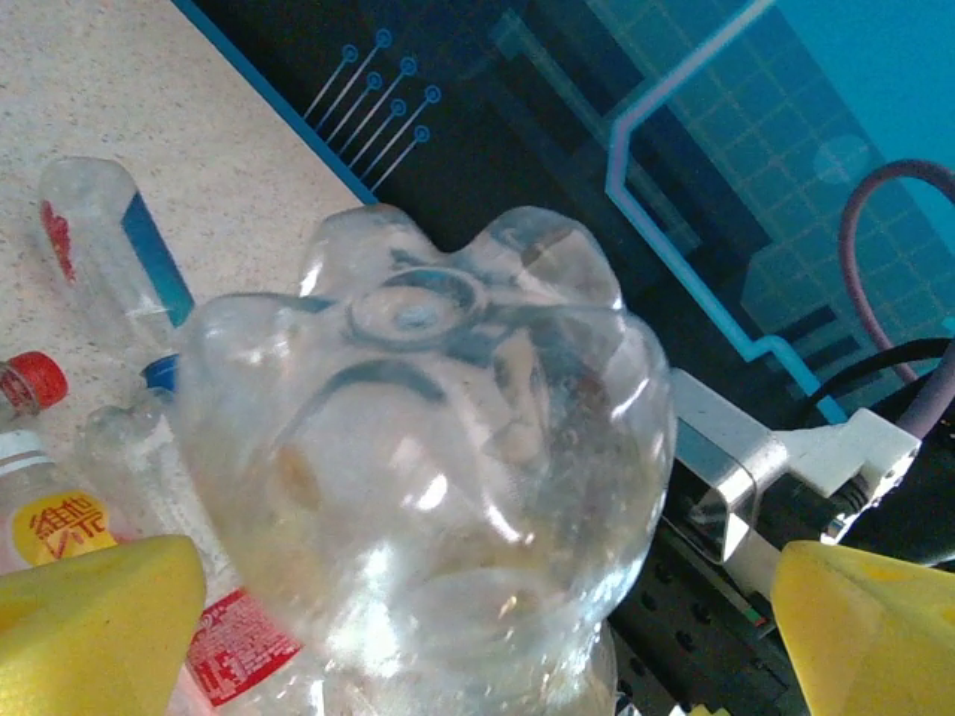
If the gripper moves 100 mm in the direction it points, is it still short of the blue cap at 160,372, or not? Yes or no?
yes
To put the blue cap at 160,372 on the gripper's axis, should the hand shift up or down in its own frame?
down
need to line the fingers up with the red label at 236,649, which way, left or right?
left
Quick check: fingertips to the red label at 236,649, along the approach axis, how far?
11.8 cm
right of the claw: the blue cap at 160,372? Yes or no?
no
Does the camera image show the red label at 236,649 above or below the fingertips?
below
